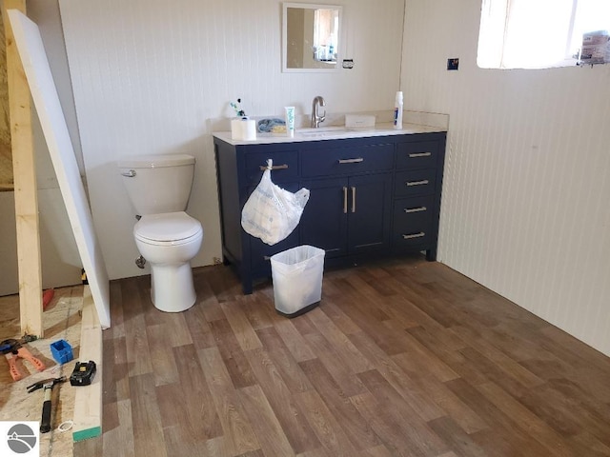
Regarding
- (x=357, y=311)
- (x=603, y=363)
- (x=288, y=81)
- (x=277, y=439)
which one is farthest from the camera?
(x=288, y=81)

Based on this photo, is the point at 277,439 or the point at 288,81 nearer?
the point at 277,439

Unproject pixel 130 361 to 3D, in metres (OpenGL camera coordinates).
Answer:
(-0.79, -0.60, -2.11)

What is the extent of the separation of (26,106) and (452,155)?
93.0 inches

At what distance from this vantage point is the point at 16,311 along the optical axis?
252 centimetres

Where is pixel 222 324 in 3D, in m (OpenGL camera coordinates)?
(-0.43, -0.50, -2.42)

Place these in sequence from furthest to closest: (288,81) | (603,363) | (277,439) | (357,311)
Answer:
(288,81) > (357,311) > (603,363) > (277,439)

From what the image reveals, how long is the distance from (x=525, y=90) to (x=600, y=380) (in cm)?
141

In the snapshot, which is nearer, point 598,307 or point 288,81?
point 598,307

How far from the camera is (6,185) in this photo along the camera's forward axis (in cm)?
255

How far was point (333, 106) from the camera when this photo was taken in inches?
125

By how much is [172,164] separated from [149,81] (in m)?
0.51

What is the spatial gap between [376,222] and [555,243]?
102 cm

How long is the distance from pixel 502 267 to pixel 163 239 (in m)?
1.88

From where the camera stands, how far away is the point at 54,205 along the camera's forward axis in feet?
8.80

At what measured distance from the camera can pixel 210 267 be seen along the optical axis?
10.3 feet

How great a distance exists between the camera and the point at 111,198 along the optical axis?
2775 millimetres

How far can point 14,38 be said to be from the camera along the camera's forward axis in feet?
6.71

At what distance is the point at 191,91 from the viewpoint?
2799 mm

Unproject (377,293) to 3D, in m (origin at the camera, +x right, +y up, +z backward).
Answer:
(0.43, -0.38, -2.74)

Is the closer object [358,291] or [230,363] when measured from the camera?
[230,363]

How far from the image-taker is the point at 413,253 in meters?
3.30

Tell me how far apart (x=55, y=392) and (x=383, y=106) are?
2.62 m
